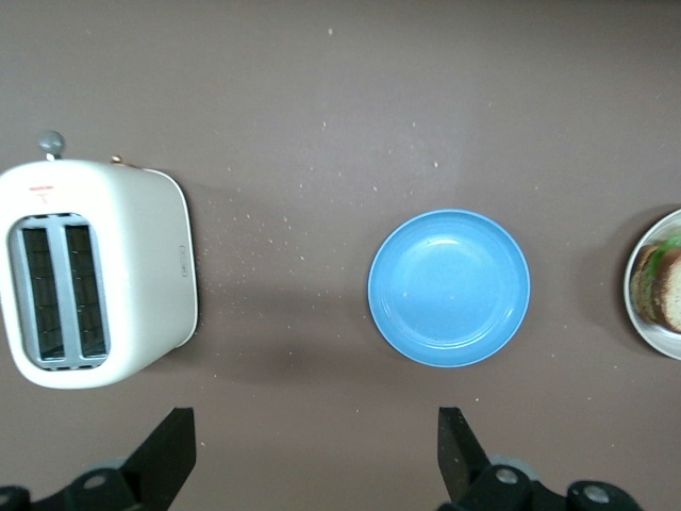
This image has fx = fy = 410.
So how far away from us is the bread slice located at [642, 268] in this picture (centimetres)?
49.5 centimetres

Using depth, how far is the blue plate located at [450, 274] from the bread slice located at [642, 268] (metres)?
0.228 metres

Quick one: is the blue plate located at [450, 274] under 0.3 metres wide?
yes

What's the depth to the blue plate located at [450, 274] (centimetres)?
52.1 centimetres

